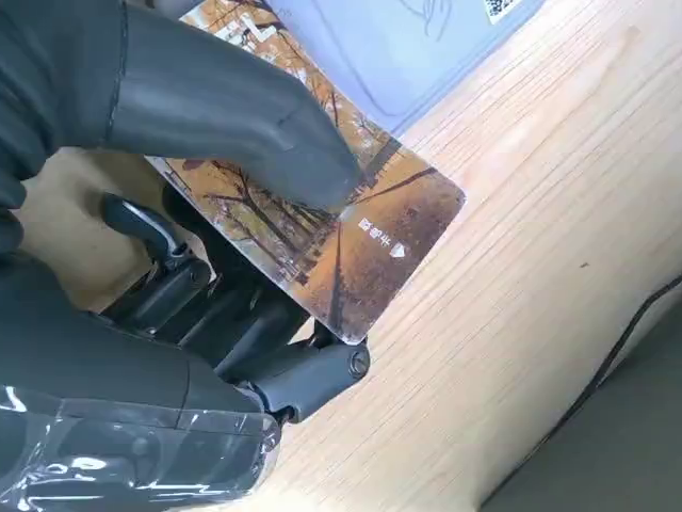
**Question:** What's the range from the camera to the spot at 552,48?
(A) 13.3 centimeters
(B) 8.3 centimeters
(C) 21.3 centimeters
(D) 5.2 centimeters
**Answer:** (C) 21.3 centimeters

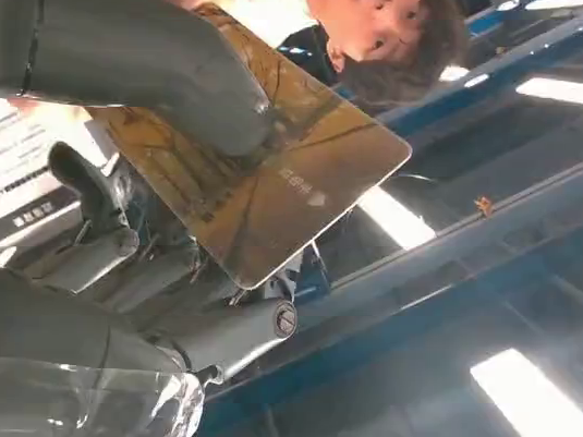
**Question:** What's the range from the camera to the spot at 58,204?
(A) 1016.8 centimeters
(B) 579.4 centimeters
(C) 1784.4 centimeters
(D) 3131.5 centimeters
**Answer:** (B) 579.4 centimeters

